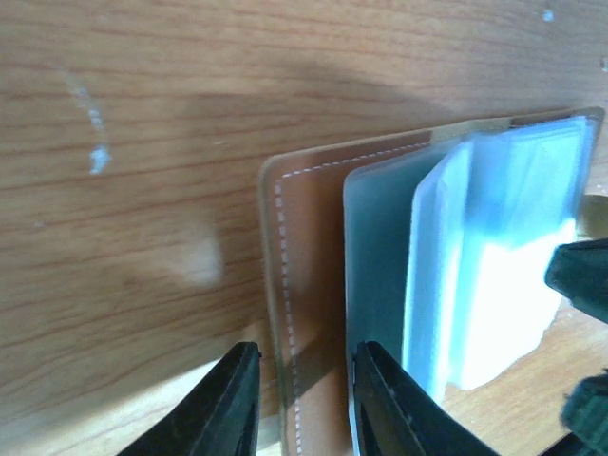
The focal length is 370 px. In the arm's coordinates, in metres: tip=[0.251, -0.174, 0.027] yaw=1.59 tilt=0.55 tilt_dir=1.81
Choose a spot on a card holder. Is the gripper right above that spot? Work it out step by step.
Card holder: at (300, 182)
Where the gripper would land: (286, 343)
Gap right in the picture ≈ 0.007 m
Gap up in the picture ≈ 0.045 m
Picture right, in the arm's axes = (cos(yaw), sin(yaw)) = (cos(1.59), sin(1.59)) = (-0.019, 1.000)
Picture up, in the arm's axes = (-sin(yaw), cos(yaw)) = (-1.000, -0.019)
Move = gap right × picture right + gap up × picture up = 0.007 × (-0.019, 1.000) + 0.045 × (-1.000, -0.019) = (-0.045, 0.006) m
Target = tip + move = (0.251, -0.174) + (-0.045, 0.006) = (0.206, -0.168) m
Distance to move = √((-0.045)² + 0.006²) = 0.045 m
Lined up (within 0.02 m)? 0.045 ≥ 0.02, so no
